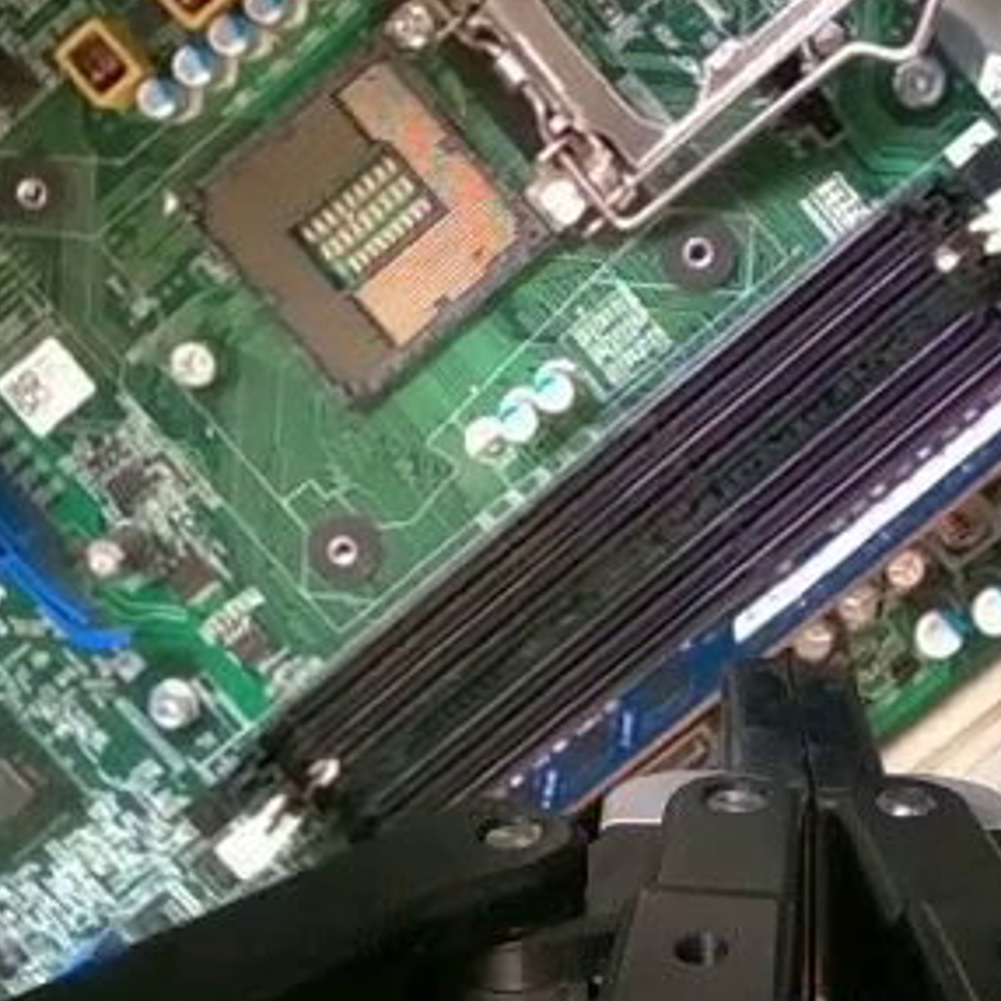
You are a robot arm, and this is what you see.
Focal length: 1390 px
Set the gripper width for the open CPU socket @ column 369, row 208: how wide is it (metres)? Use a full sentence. The open CPU socket @ column 369, row 208 is roughly 0.040 m across.
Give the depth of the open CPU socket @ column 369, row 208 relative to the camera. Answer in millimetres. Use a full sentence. From where the picture was taken, the open CPU socket @ column 369, row 208 is about 217 mm away.
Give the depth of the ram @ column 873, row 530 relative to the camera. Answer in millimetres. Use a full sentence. In camera coordinates, the ram @ column 873, row 530 has a depth of 195 mm.
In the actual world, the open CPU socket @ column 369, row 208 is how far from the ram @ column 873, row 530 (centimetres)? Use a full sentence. Measured point to point, the open CPU socket @ column 369, row 208 and the ram @ column 873, row 530 are 9.2 cm apart.
